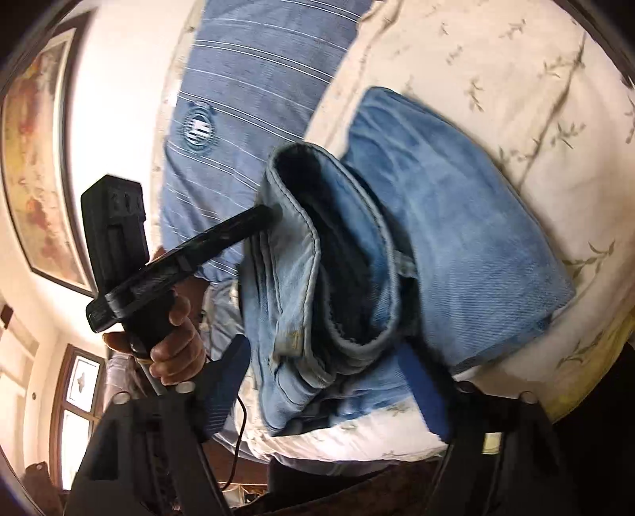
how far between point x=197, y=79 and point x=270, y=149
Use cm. Around 29.9 cm, point to point.
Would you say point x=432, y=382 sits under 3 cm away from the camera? no
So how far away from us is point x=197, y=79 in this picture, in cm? Around 42.7 cm.
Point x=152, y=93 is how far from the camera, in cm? Depth: 57.1 cm.
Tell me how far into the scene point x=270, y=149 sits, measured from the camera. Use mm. Estimated at 512 mm.
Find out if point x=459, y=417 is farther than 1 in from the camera yes
